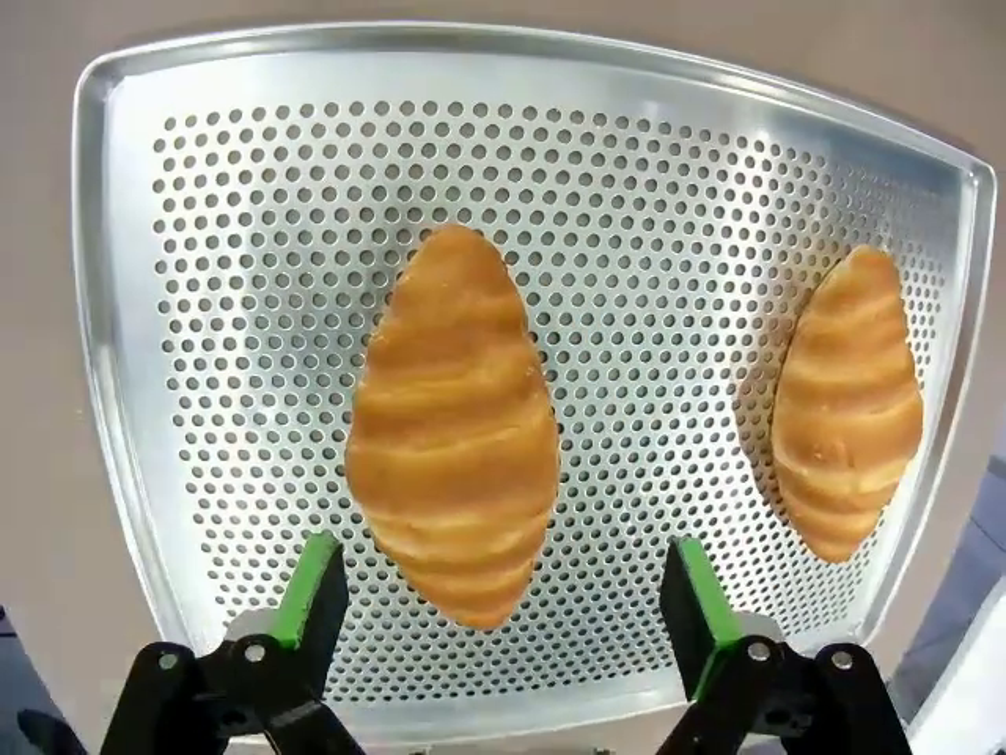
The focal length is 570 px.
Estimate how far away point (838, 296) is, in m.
0.19
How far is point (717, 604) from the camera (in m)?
0.10
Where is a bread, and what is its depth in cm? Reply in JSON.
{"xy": [451, 452], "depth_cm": 16.0}
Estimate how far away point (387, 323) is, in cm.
16.6
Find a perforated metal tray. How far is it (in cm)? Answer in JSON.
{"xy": [668, 197], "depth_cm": 18.9}
